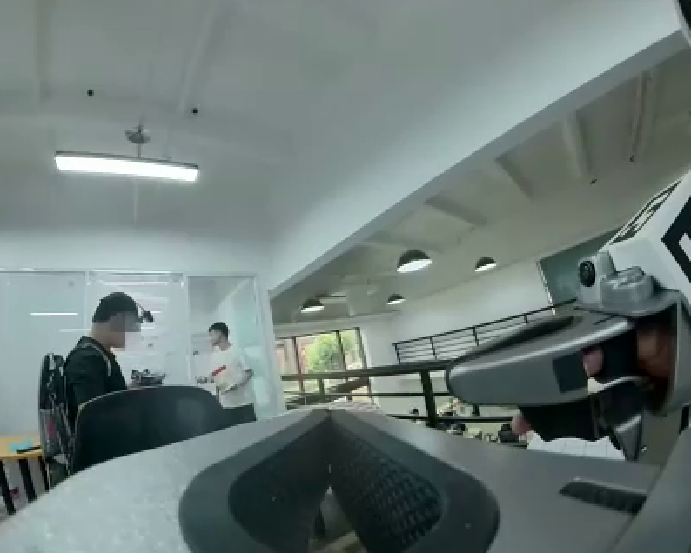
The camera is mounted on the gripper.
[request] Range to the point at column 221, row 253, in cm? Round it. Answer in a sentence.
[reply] The camera is separated from the point at column 221, row 253 by 313 centimetres.
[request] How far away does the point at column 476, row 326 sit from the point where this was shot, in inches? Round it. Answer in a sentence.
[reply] The point at column 476, row 326 lies at roughly 262 inches from the camera.
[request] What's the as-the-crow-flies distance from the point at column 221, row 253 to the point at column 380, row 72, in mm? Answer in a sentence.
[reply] A straight line from the point at column 221, row 253 to the point at column 380, row 72 would be 2690 millimetres long.
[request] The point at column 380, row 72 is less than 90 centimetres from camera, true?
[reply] nope
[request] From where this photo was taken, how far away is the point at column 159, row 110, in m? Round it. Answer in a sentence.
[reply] The point at column 159, row 110 has a depth from the camera of 1.98 metres.
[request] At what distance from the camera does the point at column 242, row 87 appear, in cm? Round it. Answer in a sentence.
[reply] From where the picture was taken, the point at column 242, row 87 is about 212 centimetres away.
